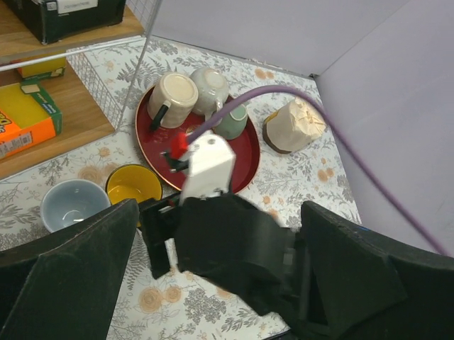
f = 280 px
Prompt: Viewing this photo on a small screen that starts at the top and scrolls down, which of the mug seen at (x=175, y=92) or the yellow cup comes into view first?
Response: the mug

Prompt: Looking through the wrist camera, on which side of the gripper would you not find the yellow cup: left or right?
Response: right

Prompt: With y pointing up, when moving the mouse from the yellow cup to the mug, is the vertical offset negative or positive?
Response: positive

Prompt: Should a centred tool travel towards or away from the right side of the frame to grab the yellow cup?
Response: away from

